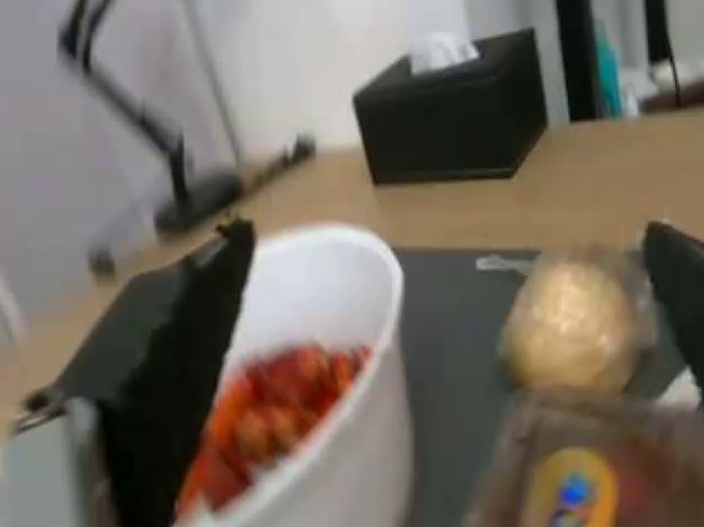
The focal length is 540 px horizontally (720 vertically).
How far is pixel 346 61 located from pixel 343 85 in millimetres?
31

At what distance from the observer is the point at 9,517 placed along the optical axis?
0.232ft

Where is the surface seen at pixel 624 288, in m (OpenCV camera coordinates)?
(0.165, 0.011, 0.313)

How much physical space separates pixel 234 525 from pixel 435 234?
1.259 feet

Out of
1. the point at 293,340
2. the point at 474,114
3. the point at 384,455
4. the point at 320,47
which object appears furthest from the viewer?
the point at 320,47

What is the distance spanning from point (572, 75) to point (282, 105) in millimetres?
469

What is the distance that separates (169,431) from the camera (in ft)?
0.306

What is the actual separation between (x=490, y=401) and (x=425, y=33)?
466mm

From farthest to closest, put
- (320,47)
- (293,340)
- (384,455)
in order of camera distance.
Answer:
(320,47)
(293,340)
(384,455)

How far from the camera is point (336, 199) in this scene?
2.417 feet

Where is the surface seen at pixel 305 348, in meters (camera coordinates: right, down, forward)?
(-0.033, 0.045, 0.397)

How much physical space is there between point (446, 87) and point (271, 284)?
294 mm

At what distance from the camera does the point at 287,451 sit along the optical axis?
35.8 cm

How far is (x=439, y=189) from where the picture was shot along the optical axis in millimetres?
640

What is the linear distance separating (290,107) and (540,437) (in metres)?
0.702

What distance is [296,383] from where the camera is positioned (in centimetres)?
37.7

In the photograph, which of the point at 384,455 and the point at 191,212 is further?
the point at 191,212

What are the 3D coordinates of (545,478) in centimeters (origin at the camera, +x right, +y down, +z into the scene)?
(10.5, 8.7, 28.5)

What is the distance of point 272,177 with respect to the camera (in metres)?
0.883

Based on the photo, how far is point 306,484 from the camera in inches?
9.06

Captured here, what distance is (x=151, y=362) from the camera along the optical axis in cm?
9.0

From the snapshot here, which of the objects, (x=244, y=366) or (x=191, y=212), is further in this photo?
(x=191, y=212)

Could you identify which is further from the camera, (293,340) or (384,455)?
(293,340)
